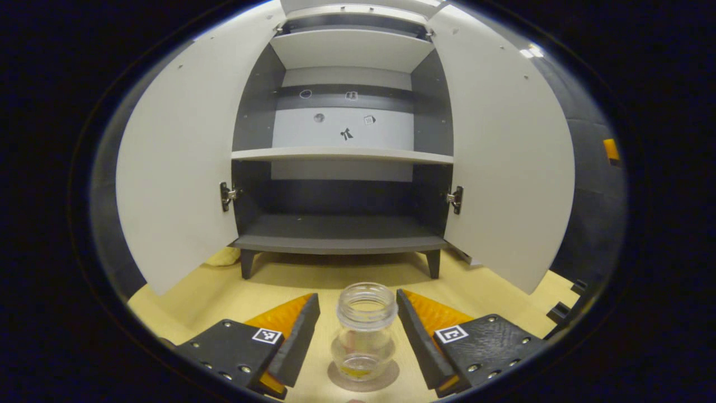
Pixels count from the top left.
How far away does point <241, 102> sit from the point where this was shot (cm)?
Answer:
It's about 29.0 centimetres away.
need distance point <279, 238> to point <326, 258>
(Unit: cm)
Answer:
approx 19.9 centimetres
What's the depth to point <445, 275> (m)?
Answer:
About 0.444 metres from the camera.
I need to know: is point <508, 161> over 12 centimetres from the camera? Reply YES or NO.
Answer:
YES
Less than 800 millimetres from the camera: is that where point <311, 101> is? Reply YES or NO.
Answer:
YES
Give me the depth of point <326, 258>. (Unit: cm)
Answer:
Close to 52.7 centimetres.
